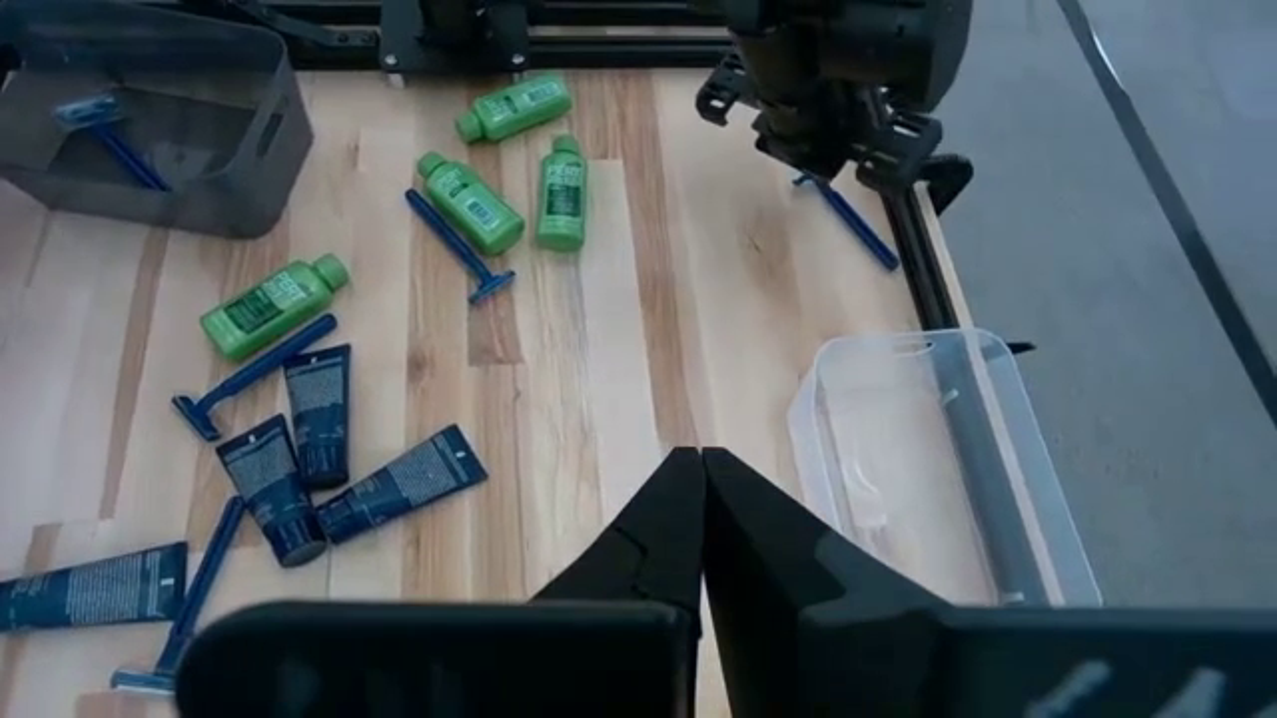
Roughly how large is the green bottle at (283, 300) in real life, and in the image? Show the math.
True span ~ 10.0 cm
Edge pixels: (214, 342), (344, 265)
Span in pixels = sqrt((344 - 214)**2 + (342 - 265)**2) = 151 px
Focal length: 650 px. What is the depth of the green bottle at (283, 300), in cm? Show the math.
Distance = focal length * true span / span in pixels = 650 * 10.0 / 151 = 43.0 cm
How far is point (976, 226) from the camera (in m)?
1.729
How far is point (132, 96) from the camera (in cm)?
52.9
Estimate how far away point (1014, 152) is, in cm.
185.8
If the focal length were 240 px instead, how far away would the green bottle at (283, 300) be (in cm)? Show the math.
Distance = focal length * true span / span in pixels = 240 * 10.0 / 151 = 15.9 cm
